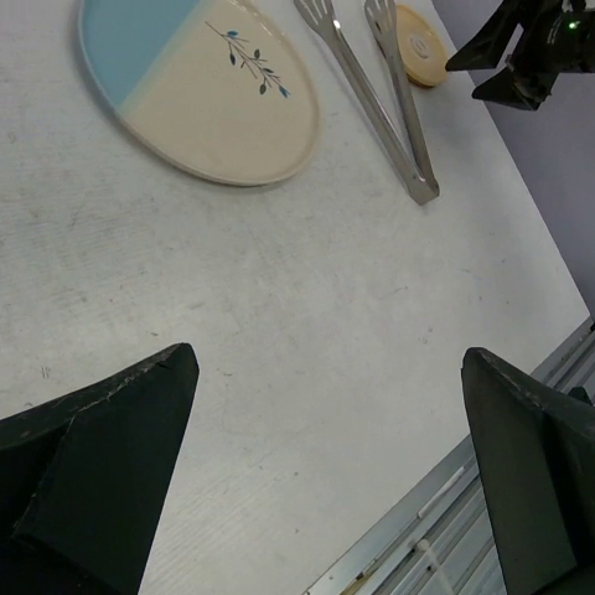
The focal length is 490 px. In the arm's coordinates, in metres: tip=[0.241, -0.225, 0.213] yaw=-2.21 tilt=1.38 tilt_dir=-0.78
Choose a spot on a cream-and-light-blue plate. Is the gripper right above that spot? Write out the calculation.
Cream-and-light-blue plate: at (202, 77)
Where the gripper would land: (134, 442)
Gap right in the image ≈ -0.007 m, ignoring height (the point only appears right of the landing spot because of the viewpoint)
Gap up in the image ≈ 0.290 m
Image right, in the arm's axes = (cos(yaw), sin(yaw)) = (cos(-2.21), sin(-2.21)) = (-0.597, -0.803)
Image up, in the arm's axes = (-sin(yaw), cos(yaw)) = (0.803, -0.597)
Move = gap right × image right + gap up × image up = -0.007 × (-0.597, -0.803) + 0.290 × (0.803, -0.597) = (0.237, -0.168) m
New position = tip + move = (0.241, -0.225) + (0.237, -0.168) = (0.478, -0.393) m
Length of the move = √(0.237² + (-0.168)²) = 0.291 m
Lined up (within 0.02 m)? 0.291 ≥ 0.02, so no
